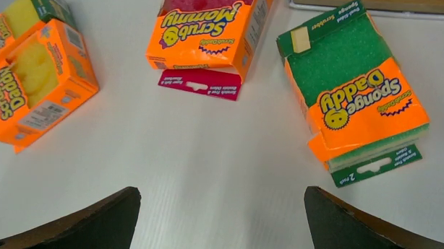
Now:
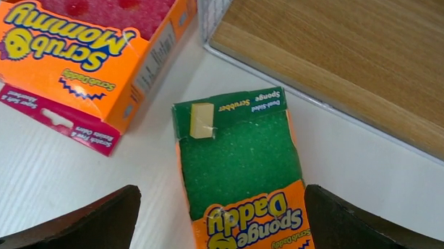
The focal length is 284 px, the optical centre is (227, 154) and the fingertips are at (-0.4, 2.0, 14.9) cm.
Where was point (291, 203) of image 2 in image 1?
[387, 75]
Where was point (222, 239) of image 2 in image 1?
[335, 113]
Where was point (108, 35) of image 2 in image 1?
[223, 10]
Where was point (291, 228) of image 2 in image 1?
[391, 94]
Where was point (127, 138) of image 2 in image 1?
[246, 86]
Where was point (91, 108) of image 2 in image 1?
[221, 59]
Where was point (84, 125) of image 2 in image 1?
[215, 84]
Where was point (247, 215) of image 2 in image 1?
[351, 91]
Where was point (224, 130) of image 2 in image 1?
[319, 42]
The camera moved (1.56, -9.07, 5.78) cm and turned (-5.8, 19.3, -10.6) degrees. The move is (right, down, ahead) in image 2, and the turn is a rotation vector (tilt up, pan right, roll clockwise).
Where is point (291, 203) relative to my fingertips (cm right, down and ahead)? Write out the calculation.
In image 1: (387, 75)
Lens distortion: small
Without the rotation = (387, 75) rotated by (5.8, -19.3, 10.6) degrees = (293, 75)
Parallax in y = 75 − 203 = -128 px
Pixels from centre = 75 − 154 = -79 px
Depth = (focal length × move down − pixels from centre × move ahead) / parallax = (284 × (-9.07) − (-79) × 5.78) / (-128) = (-2575.88 − (-456.62)) / (-128) = -2119.26 / (-128) = 16.6 cm
Right of the camera = (x − centre x) × depth / focal length = (291 − 227) × 16.6 / 284 = 3.7 cm
Down from the camera = (y − centre y) × depth / focal length = (203 − 154) × 16.6 / 284 = 2.9 cm
From the fingertips = (right, down, depth) − fingertips = (3.7, 2.9, 16.6) − (-0.4, 2.0, 14.9) = (4.1, 0.9, 1.7) cm
Between the fingers? maybe
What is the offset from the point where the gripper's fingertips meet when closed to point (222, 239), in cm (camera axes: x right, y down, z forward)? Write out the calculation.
In image 1: (335, 113)
Lens distortion: small
Without the rotation = (335, 113) rotated by (5.8, -19.3, 10.6) degrees = (244, 98)
Parallax in y = 98 − 239 = -141 px
Pixels from centre = 98 − 154 = -56 px
Depth = (focal length × move down − pixels from centre × move ahead) / parallax = (284 × (-9.07) − (-56) × 5.78) / (-141) = (-2575.88 − (-323.68)) / (-141) = -2252.2 / (-141) = 16.0 cm
Right of the camera = (x − centre x) × depth / focal length = (222 − 227) × 16.0 / 284 = -0.3 cm
Down from the camera = (y − centre y) × depth / focal length = (239 − 154) × 16.0 / 284 = 4.8 cm
From the fingertips = (right, down, depth) − fingertips = (-0.3, 4.8, 16.0) − (-0.4, 2.0, 14.9) = (0.1, 2.8, 1.1) cm
Between the fingers? no
